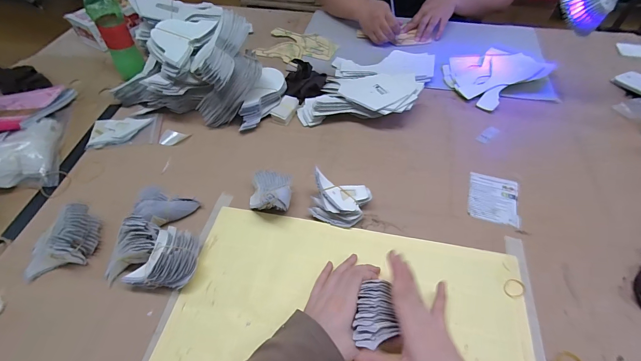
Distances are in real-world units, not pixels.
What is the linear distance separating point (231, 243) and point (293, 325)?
16.3 centimetres

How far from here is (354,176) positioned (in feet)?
1.714

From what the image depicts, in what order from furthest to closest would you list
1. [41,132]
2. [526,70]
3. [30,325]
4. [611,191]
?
[526,70]
[41,132]
[611,191]
[30,325]

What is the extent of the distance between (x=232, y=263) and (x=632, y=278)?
534mm

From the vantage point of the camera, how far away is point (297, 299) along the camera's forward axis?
406 mm

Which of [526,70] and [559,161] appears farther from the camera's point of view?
[526,70]

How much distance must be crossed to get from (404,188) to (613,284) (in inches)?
11.53

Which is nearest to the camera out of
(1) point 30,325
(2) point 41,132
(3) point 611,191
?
(1) point 30,325

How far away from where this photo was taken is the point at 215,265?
0.438 metres

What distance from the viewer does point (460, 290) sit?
15.75 inches

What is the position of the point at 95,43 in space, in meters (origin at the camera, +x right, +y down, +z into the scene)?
(-0.569, -0.347, 0.777)

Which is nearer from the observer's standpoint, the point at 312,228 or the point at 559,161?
the point at 312,228

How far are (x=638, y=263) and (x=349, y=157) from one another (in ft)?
1.393

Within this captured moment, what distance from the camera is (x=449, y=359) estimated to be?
1.007 feet

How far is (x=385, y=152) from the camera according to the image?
55.3 cm

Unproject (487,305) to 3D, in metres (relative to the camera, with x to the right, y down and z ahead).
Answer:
(0.213, 0.160, 0.391)

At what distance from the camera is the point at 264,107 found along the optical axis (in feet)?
1.953

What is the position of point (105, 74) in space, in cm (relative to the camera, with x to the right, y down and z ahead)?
(-50.9, -24.9, 72.4)

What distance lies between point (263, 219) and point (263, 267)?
0.076 m

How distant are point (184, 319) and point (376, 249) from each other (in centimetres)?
27.1

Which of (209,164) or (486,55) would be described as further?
(486,55)

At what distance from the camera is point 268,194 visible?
17.04 inches

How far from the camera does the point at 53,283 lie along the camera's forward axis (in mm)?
424
